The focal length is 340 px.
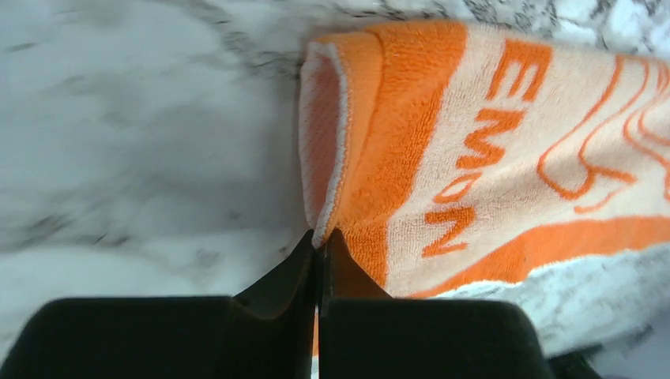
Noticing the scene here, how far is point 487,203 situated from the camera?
19.1 centimetres

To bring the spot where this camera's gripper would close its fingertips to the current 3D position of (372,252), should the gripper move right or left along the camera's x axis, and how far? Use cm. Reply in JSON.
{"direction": "right", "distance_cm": 2.4}

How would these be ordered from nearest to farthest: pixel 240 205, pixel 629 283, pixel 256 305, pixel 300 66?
pixel 256 305 → pixel 300 66 → pixel 240 205 → pixel 629 283

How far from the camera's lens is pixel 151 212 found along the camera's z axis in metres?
0.12

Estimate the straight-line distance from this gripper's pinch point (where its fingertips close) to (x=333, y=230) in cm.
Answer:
1.4

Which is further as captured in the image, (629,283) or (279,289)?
(629,283)

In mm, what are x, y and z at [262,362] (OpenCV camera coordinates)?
(-11, 24, 48)

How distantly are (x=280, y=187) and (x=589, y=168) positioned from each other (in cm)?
20.1

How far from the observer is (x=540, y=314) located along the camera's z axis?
382 millimetres

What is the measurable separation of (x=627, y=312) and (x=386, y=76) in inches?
27.17

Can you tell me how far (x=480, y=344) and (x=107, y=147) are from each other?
11.7 centimetres

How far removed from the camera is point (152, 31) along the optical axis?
3.70 inches

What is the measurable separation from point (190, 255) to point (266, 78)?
8.0 centimetres

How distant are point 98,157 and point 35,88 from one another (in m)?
0.02

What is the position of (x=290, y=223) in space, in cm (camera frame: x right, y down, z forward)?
(-2.1, 1.3, 15.4)

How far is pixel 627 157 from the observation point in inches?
9.02

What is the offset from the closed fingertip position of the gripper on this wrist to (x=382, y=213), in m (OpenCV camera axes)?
(0.028, -0.009, 0.009)

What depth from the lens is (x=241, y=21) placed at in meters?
0.10

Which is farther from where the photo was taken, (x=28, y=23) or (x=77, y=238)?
(x=77, y=238)

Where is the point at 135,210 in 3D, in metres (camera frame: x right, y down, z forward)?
(-0.072, 0.006, 0.121)

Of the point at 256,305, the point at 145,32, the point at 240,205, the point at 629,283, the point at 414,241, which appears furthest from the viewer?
the point at 629,283

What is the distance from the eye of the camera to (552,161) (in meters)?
0.20

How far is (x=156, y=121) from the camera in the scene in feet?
0.35

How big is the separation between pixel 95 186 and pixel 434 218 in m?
0.15

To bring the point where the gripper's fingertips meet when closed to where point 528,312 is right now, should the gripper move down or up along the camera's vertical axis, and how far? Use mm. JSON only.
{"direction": "down", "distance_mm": 107}

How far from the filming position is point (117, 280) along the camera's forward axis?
5.33 inches

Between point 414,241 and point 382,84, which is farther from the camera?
point 414,241
